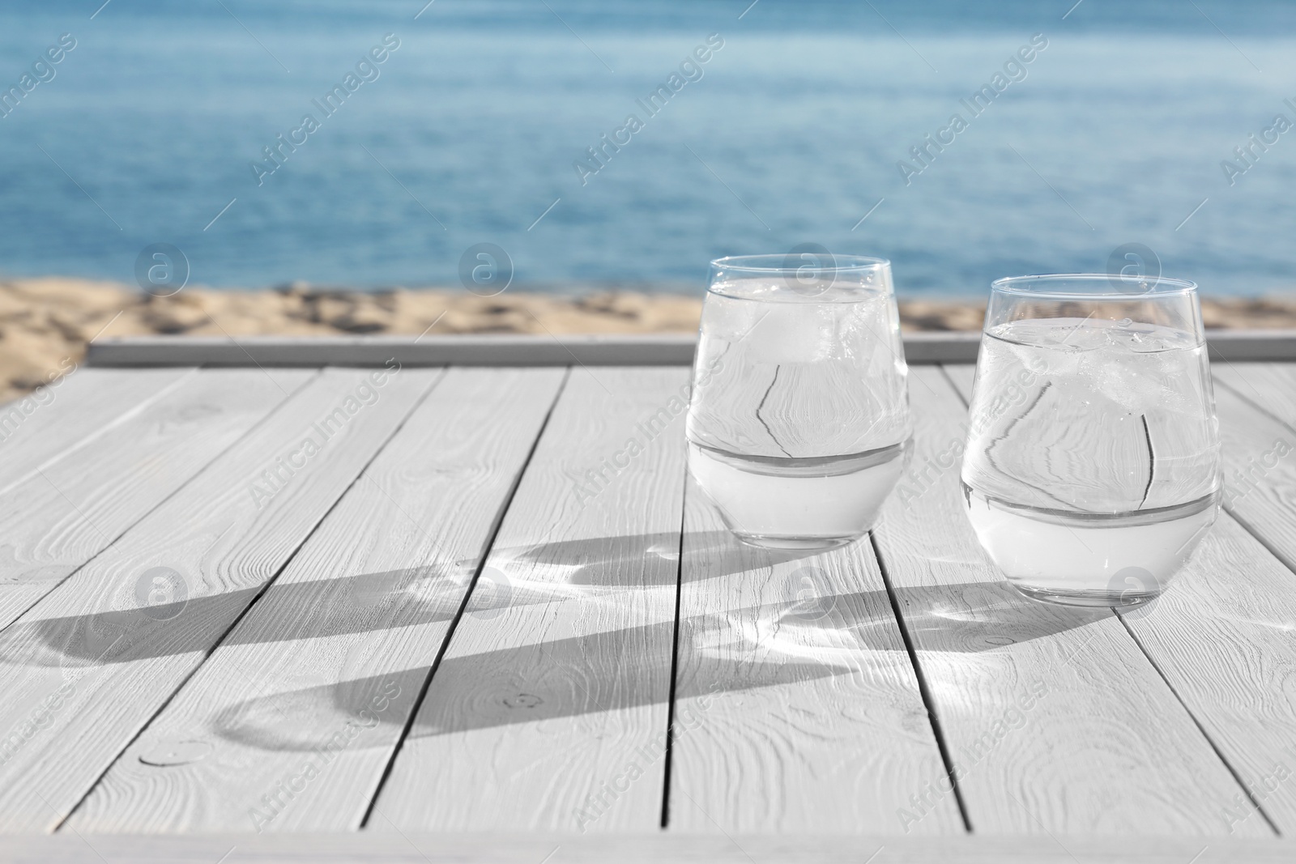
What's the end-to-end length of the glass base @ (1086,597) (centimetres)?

5.2

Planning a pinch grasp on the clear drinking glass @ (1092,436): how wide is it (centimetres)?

8.2

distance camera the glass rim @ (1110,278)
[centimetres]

61.0

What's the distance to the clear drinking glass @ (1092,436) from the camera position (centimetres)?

58.2

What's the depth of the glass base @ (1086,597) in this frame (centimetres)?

61.5

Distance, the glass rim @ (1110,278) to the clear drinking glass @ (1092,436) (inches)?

2.4

